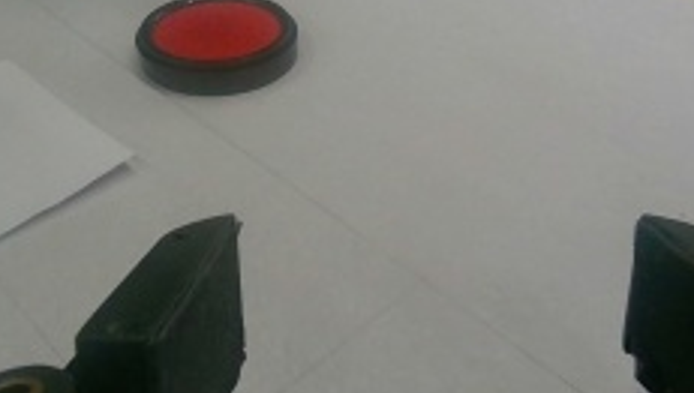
The spot at pixel [211, 118] is at a depth of 26.1 centimetres.
Between the spot at pixel [374, 379] and the spot at pixel [85, 64], the object deeper in the scene is the spot at pixel [85, 64].
The spot at pixel [127, 40] sits 30.6 centimetres from the camera.
The camera is separated from the spot at pixel [632, 208] by 22.1 centimetres.
The straight-line distance between the spot at pixel [632, 208] and the spot at pixel [443, 271] is 7.4 centimetres.
The spot at pixel [295, 187] is at a depth of 22.9 centimetres.
From where the picture was taken, the spot at pixel [443, 271] is about 20.0 centimetres away.
